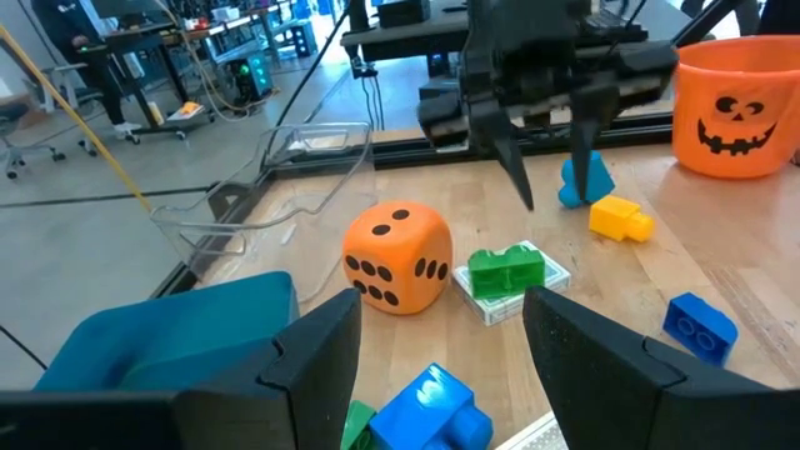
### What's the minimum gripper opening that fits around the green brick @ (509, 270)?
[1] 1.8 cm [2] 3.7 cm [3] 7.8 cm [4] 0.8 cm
[2]

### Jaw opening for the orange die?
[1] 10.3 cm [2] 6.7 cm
[1]

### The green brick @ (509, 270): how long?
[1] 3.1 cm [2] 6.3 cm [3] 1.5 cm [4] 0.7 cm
[2]

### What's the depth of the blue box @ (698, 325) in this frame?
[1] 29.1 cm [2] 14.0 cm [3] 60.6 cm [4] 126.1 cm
[1]

